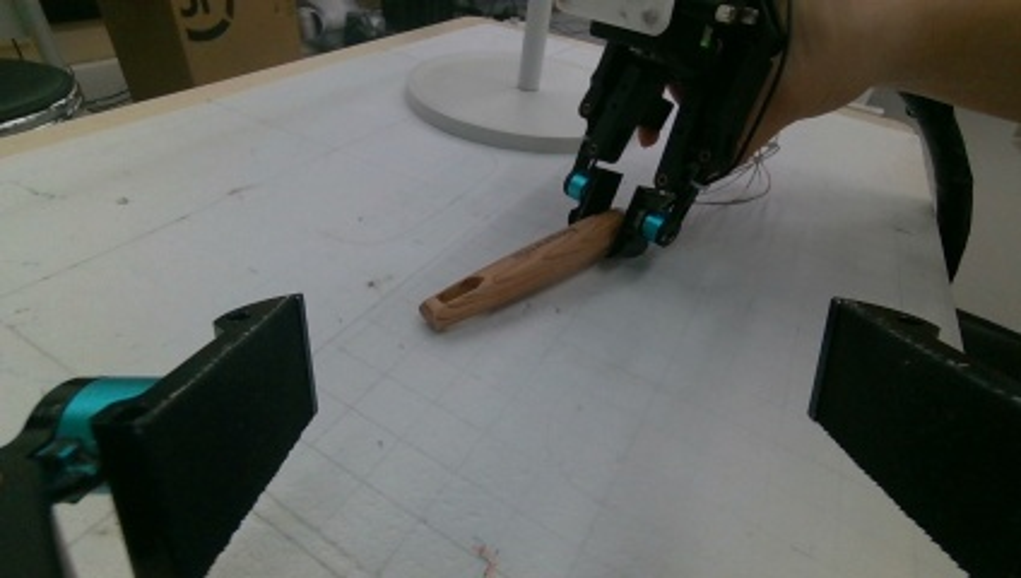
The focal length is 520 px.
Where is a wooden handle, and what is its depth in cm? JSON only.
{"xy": [557, 256], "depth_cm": 25.9}
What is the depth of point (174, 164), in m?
0.321
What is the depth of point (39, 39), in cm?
152.2
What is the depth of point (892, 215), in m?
0.383
